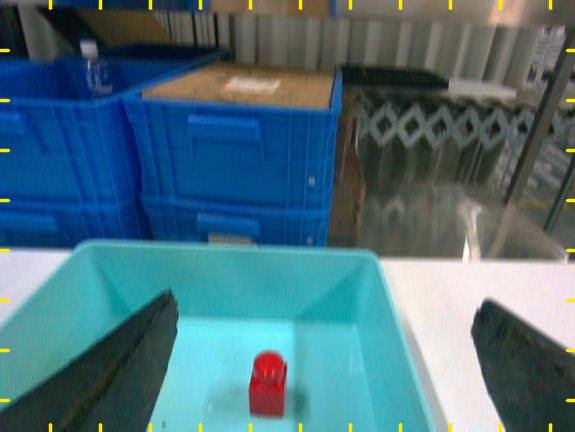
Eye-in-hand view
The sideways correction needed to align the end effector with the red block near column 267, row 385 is 0.033 meters to the left.
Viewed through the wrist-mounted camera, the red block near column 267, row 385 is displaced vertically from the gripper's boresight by 0.201 meters down.
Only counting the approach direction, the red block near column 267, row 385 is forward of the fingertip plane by 0.119 meters.
